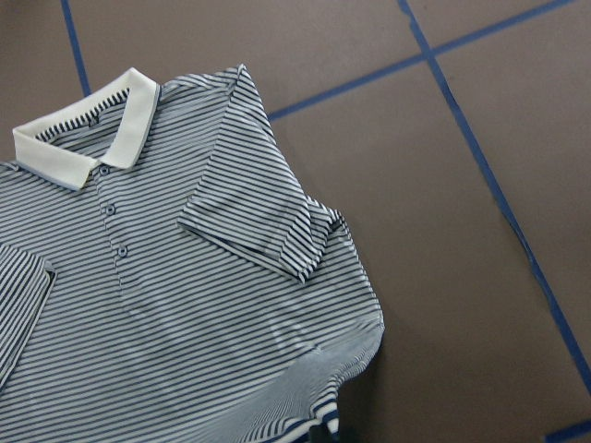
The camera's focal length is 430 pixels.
[request] Guess how far the spot at (15,418) is from the lens.
[A] 28.3 inches
[B] 17.7 inches
[reply] [B] 17.7 inches
[request] How far back from the lens is the spot at (166,412)?
[A] 25.0 inches
[B] 36.8 inches
[C] 11.5 inches
[D] 16.9 inches
[reply] [D] 16.9 inches
[request] Would you say the spot at (417,411) is behind the spot at (574,20), depth-wise, from the camera's view?
[A] No
[B] Yes
[reply] [A] No
[request] What distance is the spot at (563,244) from the camera at?
[A] 25.6 inches
[B] 39.5 inches
[C] 61.0 inches
[D] 16.6 inches
[reply] [D] 16.6 inches
[request] What distance is the spot at (27,303) from the camera at?
[A] 9.8 inches
[B] 18.7 inches
[reply] [B] 18.7 inches
[request] what is distance of the spot at (24,287) to the camera
[A] 4.5 inches
[B] 18.9 inches
[C] 9.2 inches
[D] 38.7 inches
[reply] [B] 18.9 inches
[request] Quick check: how far is the spot at (166,412) from the spot at (574,20)?
[A] 23.9 inches
[B] 12.6 inches
[C] 6.6 inches
[D] 45.5 inches
[reply] [A] 23.9 inches
